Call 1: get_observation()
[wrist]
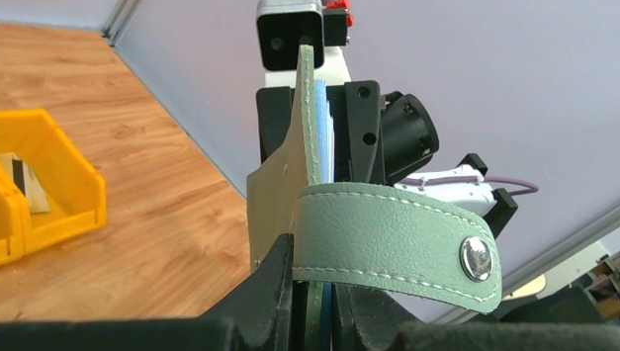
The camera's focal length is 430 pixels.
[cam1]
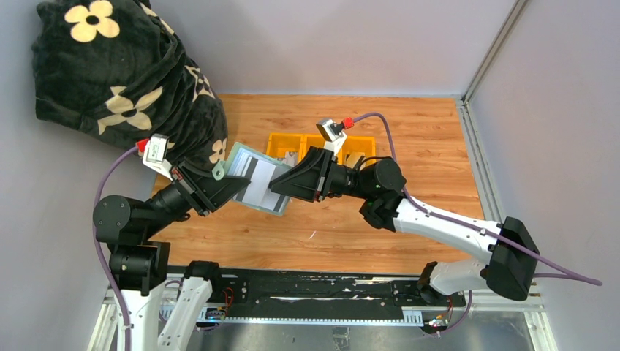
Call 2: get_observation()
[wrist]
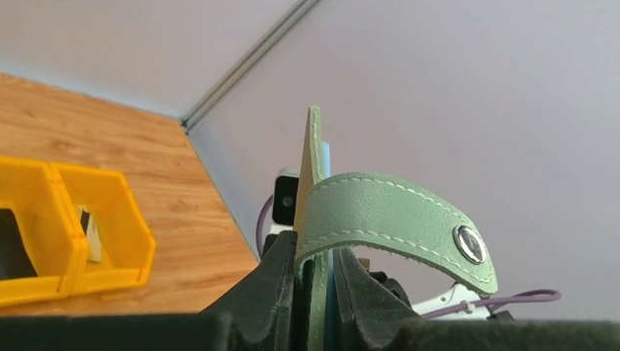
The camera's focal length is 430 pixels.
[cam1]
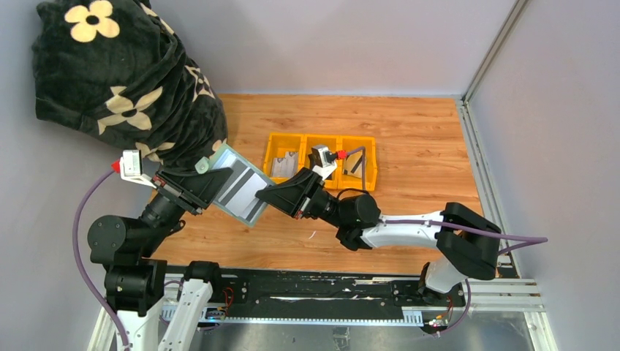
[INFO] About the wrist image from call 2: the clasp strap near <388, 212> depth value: 97 millimetres
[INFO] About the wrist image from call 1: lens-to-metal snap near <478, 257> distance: 98 millimetres
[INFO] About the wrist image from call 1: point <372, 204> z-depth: 101 millimetres
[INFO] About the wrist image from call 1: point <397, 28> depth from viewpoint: 818 millimetres
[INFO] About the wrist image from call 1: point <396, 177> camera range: 366 millimetres
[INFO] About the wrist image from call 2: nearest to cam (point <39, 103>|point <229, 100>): point <39, 103>
